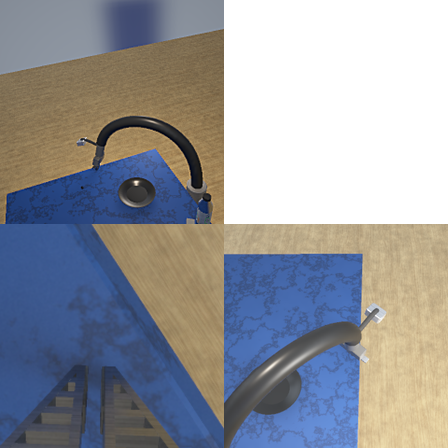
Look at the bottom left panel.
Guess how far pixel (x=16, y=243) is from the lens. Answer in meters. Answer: approximately 0.147 m
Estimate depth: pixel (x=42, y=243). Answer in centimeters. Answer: approximately 14.5 cm
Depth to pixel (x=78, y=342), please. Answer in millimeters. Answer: approximately 156 mm
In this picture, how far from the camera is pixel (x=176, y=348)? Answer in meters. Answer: approximately 1.073 m
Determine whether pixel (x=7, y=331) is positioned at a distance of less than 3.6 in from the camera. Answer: no
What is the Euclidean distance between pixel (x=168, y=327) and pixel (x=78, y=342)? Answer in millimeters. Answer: approximately 917 mm
